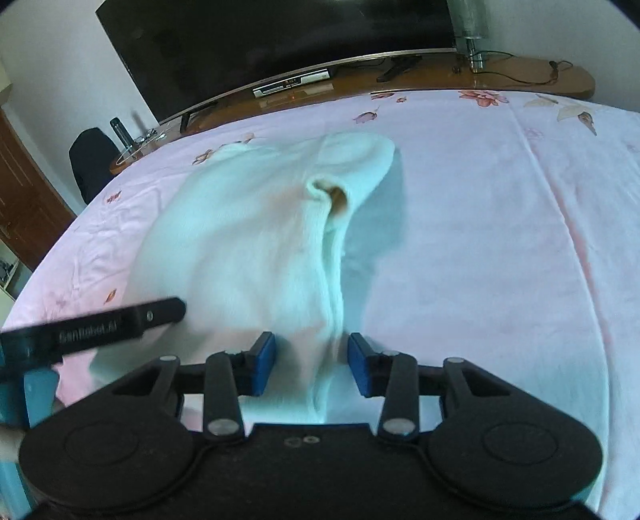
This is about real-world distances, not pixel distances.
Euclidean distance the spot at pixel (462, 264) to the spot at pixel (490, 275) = 2 centimeters.
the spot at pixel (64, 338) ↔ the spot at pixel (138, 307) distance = 5 centimeters.
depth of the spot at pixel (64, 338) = 10 centimeters.
